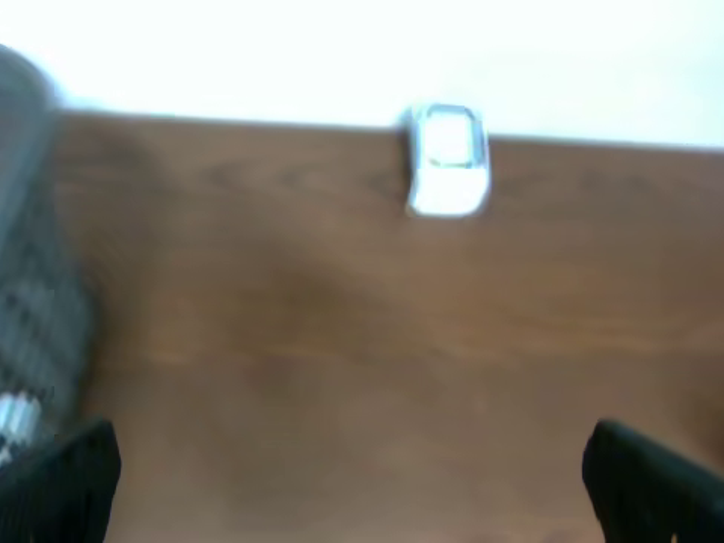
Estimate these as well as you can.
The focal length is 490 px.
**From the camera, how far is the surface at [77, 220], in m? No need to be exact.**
Maybe 0.55 meters.

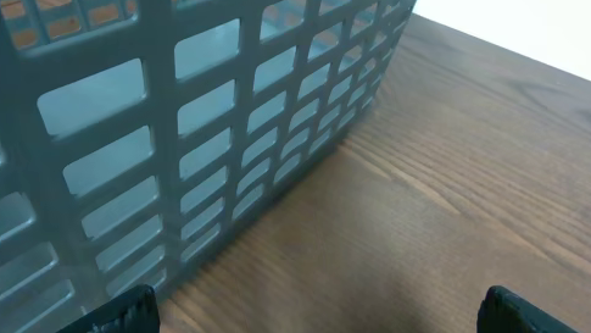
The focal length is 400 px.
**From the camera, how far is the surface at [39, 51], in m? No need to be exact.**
Maybe 0.08 meters.

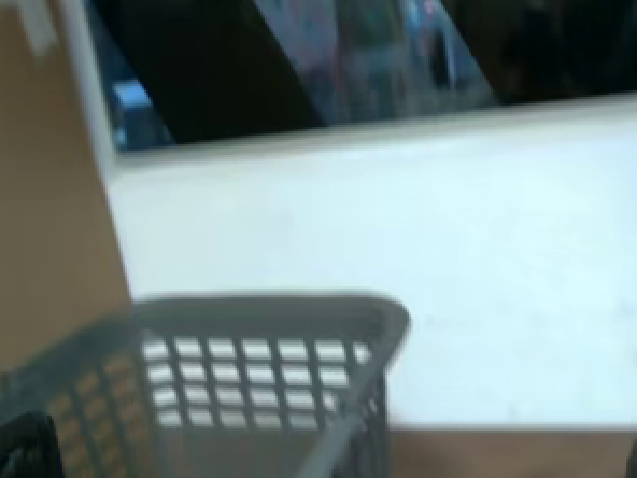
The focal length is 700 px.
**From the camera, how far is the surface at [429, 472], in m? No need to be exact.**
Maybe 0.80 meters.

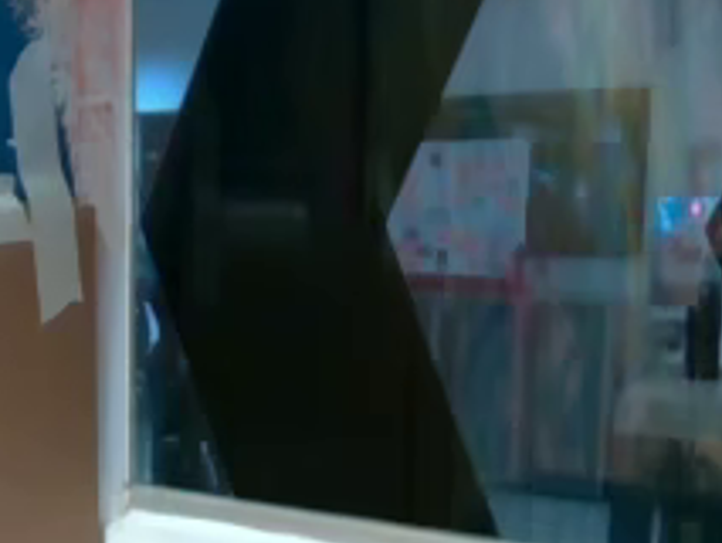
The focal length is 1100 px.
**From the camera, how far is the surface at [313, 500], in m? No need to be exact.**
Maybe 0.83 meters.

